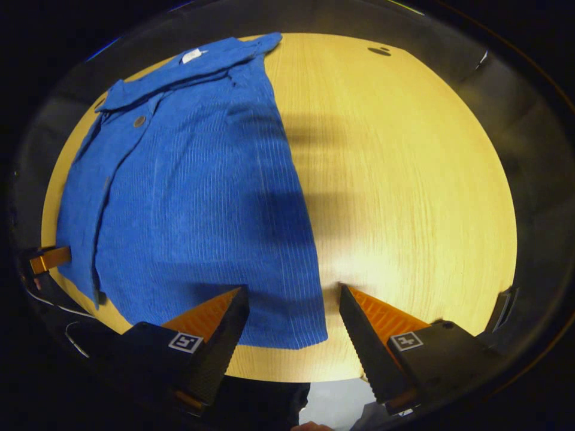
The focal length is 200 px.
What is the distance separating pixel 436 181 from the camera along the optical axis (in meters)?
0.154

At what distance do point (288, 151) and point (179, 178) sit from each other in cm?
10.5

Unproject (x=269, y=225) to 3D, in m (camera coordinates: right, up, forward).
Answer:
(-0.014, -0.009, 0.149)

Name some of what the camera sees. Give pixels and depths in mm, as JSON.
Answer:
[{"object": "shirt", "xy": [191, 179], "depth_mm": 156}, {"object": "bare bench", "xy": [406, 179], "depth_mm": 156}]

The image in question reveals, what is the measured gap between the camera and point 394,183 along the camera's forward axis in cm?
15.6

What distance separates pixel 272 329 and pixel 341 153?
18.7 cm

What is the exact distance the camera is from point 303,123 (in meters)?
0.175

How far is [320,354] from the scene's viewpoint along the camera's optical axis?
0.131 metres

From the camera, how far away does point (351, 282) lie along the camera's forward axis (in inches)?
5.55

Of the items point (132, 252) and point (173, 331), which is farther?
point (132, 252)

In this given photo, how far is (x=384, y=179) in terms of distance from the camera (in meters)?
0.157

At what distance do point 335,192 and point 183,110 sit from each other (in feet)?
0.685

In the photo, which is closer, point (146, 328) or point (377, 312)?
point (146, 328)

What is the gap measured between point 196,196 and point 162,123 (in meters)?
0.134

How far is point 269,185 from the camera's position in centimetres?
15.4

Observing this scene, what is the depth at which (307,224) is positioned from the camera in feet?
0.493

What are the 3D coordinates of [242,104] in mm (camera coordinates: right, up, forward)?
(-49, 137, 171)

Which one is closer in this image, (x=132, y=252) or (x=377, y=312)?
(x=377, y=312)
